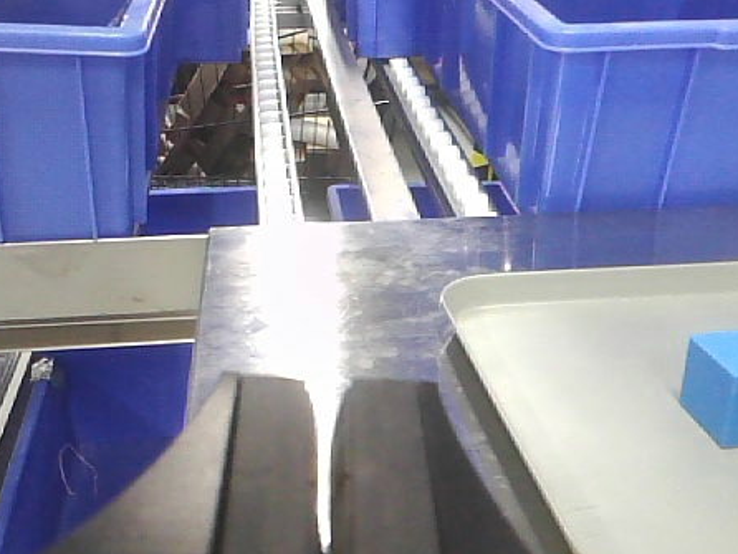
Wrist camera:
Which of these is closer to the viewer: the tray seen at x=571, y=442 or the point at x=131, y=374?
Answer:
The tray seen at x=571, y=442
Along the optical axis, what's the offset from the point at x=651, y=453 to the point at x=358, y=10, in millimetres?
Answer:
Approx. 624mm
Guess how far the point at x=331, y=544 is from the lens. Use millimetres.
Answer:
Approx. 87mm
